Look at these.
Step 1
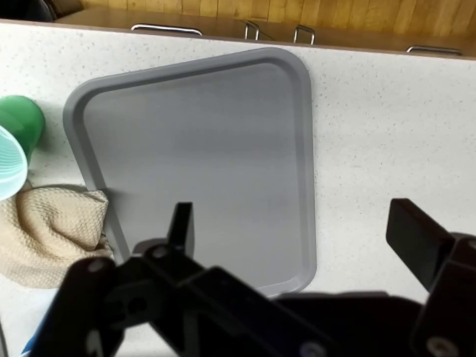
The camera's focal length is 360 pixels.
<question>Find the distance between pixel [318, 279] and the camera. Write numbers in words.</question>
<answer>sixty-four centimetres</answer>
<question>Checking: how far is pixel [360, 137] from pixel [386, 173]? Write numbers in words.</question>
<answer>eight centimetres</answer>
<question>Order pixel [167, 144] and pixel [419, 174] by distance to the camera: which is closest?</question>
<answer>pixel [167, 144]</answer>
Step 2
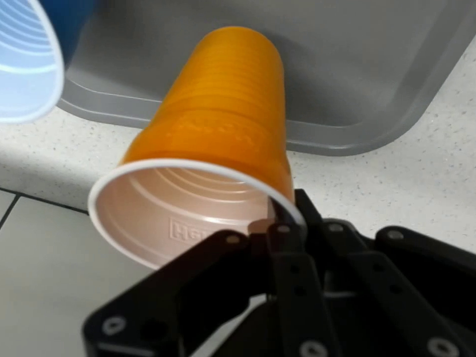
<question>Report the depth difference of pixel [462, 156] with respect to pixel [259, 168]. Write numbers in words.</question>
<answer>nineteen centimetres</answer>
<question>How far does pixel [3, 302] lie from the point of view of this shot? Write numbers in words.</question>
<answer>thirty-five centimetres</answer>
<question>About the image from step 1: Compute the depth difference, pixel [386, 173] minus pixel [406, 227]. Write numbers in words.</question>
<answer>forty-one centimetres</answer>
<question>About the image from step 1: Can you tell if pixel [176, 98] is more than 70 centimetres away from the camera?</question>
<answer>no</answer>
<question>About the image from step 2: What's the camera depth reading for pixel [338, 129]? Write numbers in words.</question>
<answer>thirty centimetres</answer>
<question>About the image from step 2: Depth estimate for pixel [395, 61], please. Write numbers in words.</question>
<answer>twenty-six centimetres</answer>
